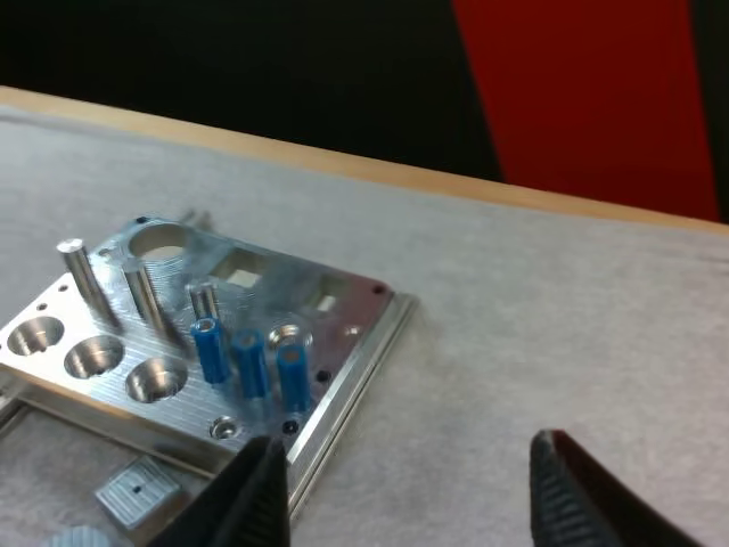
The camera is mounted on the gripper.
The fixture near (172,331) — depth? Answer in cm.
50.0 centimetres

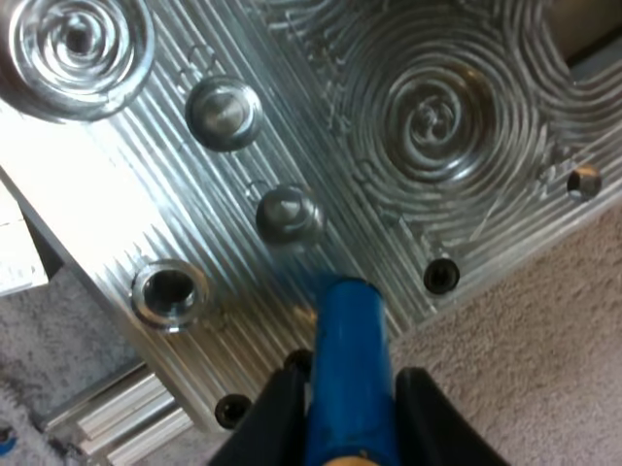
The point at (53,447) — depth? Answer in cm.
21.0 centimetres

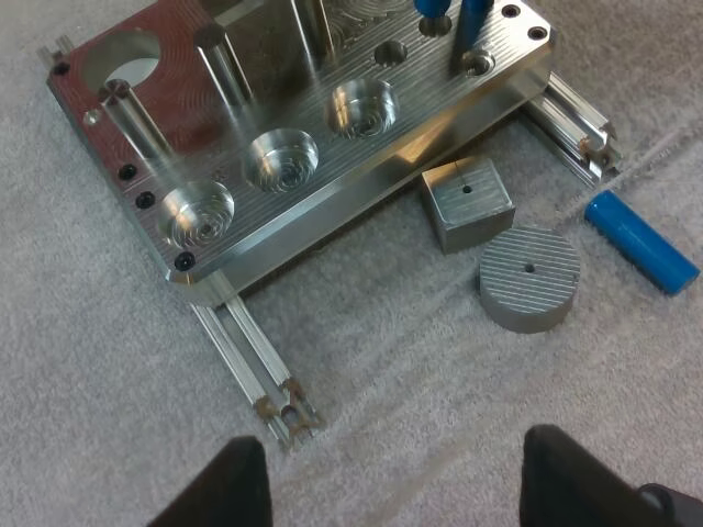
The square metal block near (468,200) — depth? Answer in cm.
35.7 centimetres

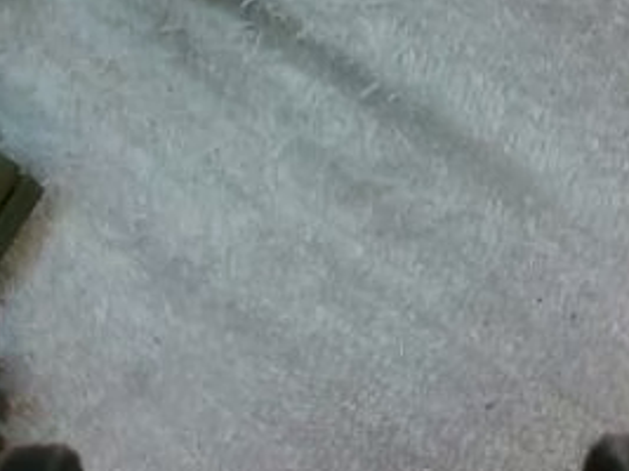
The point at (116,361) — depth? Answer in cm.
34.1 centimetres

